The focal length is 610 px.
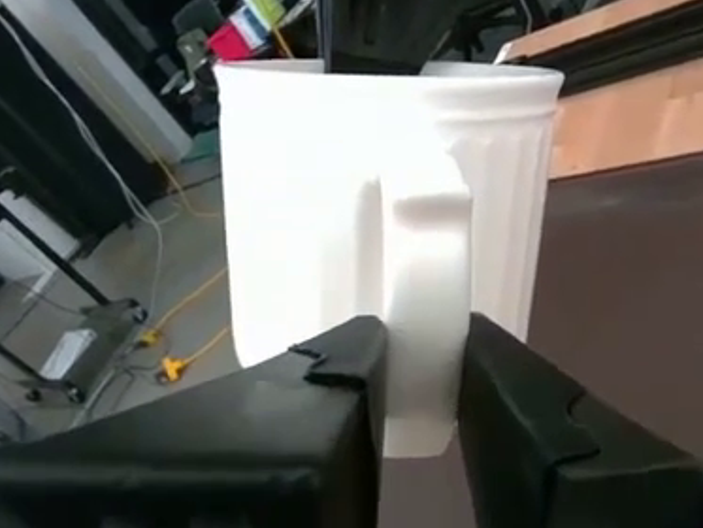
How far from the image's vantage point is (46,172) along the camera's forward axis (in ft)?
15.244

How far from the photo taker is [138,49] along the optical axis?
16.409ft

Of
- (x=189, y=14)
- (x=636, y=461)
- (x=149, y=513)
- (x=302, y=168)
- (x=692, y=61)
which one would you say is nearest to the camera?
(x=149, y=513)

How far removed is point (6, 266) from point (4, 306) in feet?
0.972

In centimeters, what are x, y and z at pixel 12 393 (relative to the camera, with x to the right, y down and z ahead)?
(-192.0, 72.9, 345.3)

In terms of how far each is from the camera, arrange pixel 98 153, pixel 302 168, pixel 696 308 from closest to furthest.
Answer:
1. pixel 302 168
2. pixel 696 308
3. pixel 98 153

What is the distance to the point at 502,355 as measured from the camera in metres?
0.089

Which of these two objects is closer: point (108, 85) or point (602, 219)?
point (602, 219)

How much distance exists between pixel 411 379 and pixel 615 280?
1.043 ft

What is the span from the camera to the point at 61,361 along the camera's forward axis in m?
3.290

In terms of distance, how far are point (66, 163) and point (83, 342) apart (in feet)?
6.637

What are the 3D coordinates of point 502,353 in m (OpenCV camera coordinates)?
(0.022, 0.013, 0.090)

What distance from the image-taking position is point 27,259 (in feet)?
14.804

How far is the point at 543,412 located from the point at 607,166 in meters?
0.445

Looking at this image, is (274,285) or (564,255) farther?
(564,255)

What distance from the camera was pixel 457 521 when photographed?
1.076ft

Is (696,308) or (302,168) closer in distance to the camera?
(302,168)

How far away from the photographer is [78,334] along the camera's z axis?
3.365m

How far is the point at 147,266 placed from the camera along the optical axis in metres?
3.999

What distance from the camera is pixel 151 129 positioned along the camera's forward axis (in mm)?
5223

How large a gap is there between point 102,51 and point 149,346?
3.082 m

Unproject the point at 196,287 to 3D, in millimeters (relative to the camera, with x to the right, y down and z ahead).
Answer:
(-816, 122, 3223)
